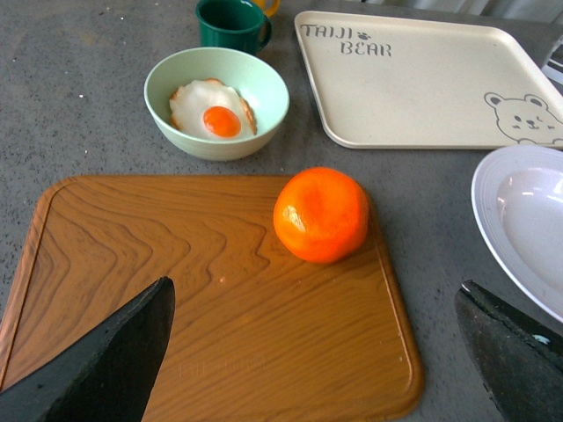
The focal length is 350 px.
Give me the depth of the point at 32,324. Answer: Close to 9.0 inches.
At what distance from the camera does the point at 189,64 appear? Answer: Approximately 13.8 inches.
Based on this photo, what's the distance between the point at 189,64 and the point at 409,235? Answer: Around 10.8 inches, point to point.
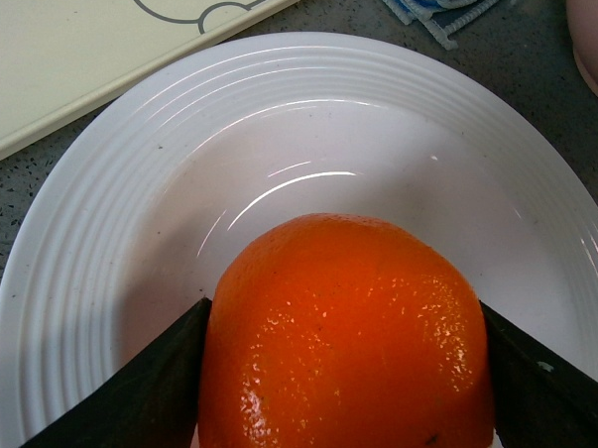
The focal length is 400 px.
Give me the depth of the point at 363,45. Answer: Close to 6.3 inches.
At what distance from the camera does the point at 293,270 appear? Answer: Approximately 3.2 inches.
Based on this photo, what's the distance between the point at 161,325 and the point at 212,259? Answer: Around 1.1 inches, point to point.
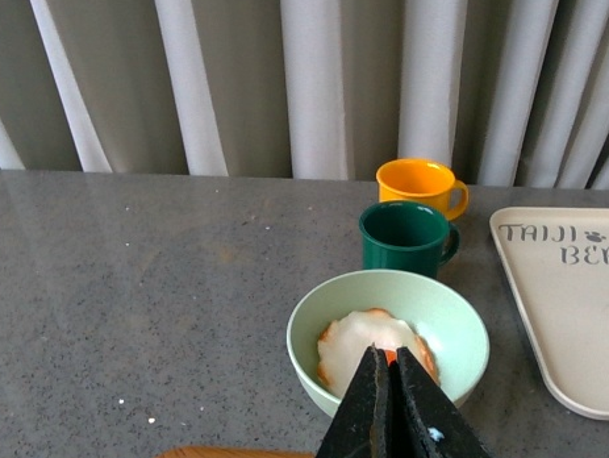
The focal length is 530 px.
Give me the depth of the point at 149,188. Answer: Close to 25.2 inches.
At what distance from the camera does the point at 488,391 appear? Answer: Approximately 14.0 inches.
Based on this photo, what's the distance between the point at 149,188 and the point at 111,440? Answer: Around 14.2 inches, point to point.
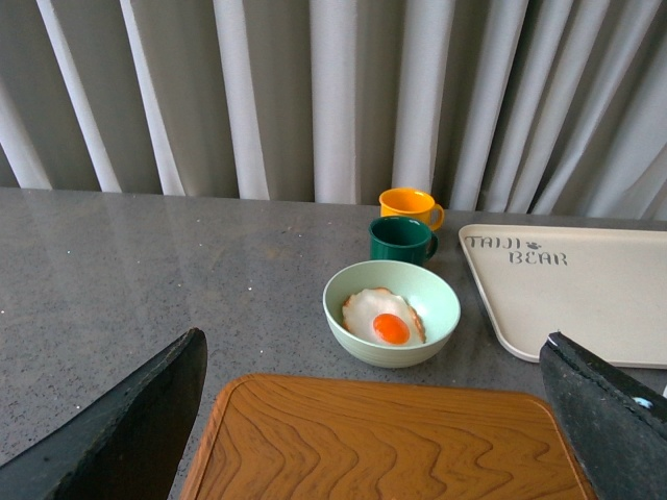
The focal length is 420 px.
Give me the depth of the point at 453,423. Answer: Close to 13.1 inches.
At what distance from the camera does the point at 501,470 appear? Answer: Approximately 11.8 inches.
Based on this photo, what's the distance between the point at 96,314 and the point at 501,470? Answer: Around 16.7 inches, point to point.
